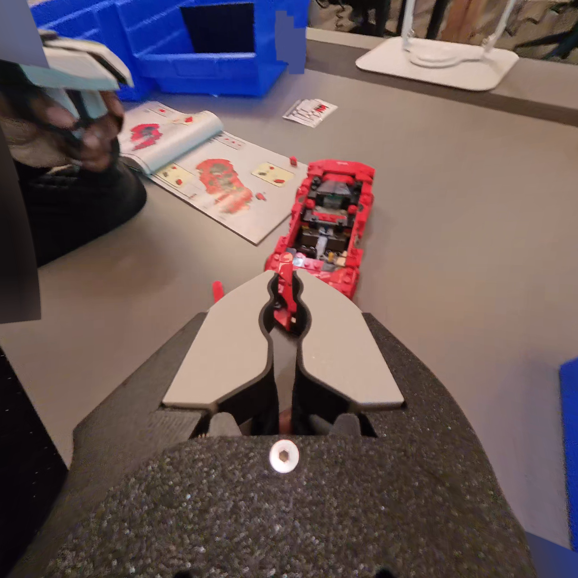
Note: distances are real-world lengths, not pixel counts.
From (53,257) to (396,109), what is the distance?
456 millimetres

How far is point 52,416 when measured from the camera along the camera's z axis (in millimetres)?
165

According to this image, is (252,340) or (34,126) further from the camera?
(34,126)

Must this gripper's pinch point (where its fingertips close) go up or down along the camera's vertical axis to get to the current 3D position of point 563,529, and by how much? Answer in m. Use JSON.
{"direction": "down", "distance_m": 0.128}

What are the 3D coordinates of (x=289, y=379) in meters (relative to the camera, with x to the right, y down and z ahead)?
(0.000, 0.062, 0.167)

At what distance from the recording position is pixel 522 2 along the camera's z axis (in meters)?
2.55

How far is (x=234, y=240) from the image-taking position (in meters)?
0.24

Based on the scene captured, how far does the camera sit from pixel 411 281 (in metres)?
0.20

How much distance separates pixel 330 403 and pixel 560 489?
0.16m

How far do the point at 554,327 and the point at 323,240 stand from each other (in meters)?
0.18

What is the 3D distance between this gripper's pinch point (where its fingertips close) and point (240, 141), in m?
0.27

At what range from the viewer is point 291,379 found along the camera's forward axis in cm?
16.7

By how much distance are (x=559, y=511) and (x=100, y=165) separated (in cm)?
42.4

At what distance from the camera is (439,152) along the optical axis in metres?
0.29

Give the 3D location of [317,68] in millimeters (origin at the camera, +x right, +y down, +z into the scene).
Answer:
(51, -399, 438)

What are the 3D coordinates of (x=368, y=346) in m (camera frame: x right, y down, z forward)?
(0.026, 0.019, 0.080)

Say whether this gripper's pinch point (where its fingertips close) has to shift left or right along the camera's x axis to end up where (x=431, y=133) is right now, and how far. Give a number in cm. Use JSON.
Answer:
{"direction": "right", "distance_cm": 18.2}

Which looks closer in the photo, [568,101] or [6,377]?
[6,377]

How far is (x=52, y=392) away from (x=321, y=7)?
384.8 cm

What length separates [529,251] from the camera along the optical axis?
20.6cm

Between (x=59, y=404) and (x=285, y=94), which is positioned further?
(x=285, y=94)

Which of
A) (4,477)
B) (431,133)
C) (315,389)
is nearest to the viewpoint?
(315,389)

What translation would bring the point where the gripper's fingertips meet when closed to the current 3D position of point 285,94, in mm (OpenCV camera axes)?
(-3, -307, 249)

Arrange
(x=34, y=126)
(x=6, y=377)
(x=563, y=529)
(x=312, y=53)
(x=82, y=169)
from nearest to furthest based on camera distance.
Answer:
(x=563, y=529)
(x=6, y=377)
(x=34, y=126)
(x=82, y=169)
(x=312, y=53)

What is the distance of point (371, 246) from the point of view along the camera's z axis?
22.1 cm

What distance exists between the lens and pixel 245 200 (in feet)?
0.87

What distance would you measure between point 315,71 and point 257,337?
0.54 meters
